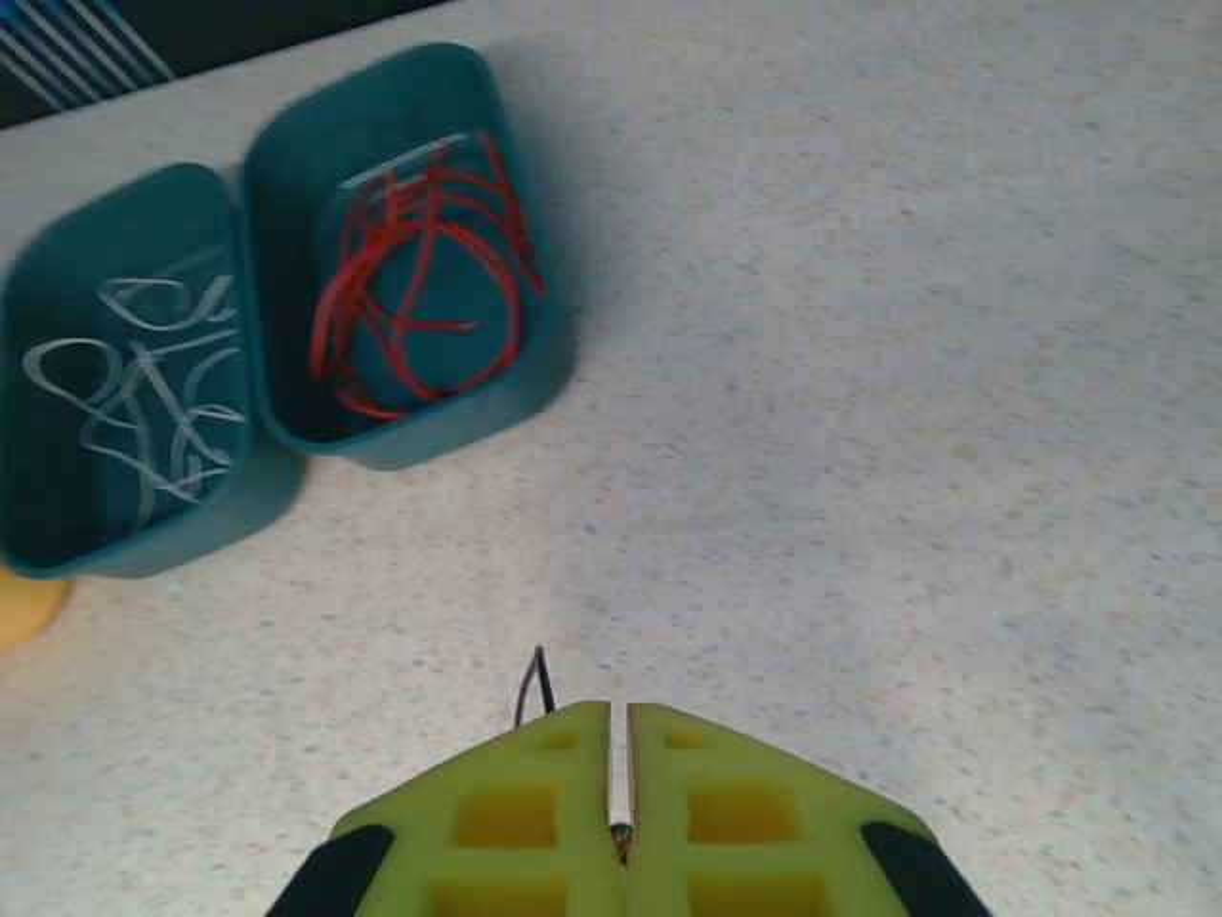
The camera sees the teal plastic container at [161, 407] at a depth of 47.3 cm.
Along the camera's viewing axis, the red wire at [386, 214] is 46.9 cm out.
